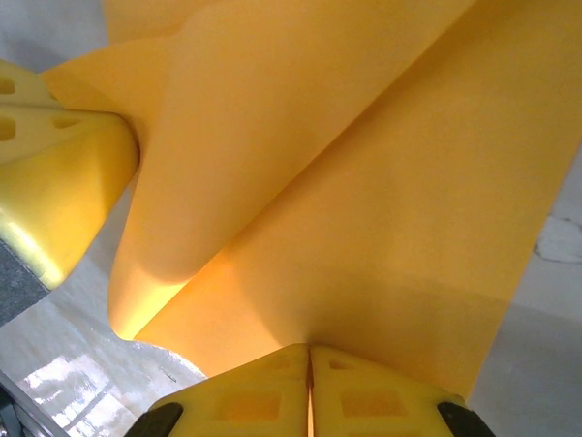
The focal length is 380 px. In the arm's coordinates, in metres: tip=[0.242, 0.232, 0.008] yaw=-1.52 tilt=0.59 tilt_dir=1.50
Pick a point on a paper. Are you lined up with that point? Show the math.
Paper: pixel (385, 254)
Going straight down, the gripper lands at: (312, 362)
Error right in the picture ≈ 0.016 m
Error up in the picture ≈ 0.034 m
Picture right, in the arm's axes = (cos(yaw), sin(yaw)) = (cos(-1.52), sin(-1.52)) = (0.051, -0.999)
Picture up, in the arm's axes = (-sin(yaw), cos(yaw)) = (0.999, 0.051)
Move = error right · picture right + error up · picture up = 0.016 · (0.051, -0.999) + 0.034 · (0.999, 0.051) = (0.035, -0.014) m
Goal = tip + move = (0.242, 0.232) + (0.035, -0.014) = (0.277, 0.218) m
Length of the move = √(0.035² + (-0.014)²) = 0.038 m
Lined up (within 0.02 m)? 0.038 ≥ 0.02, so no
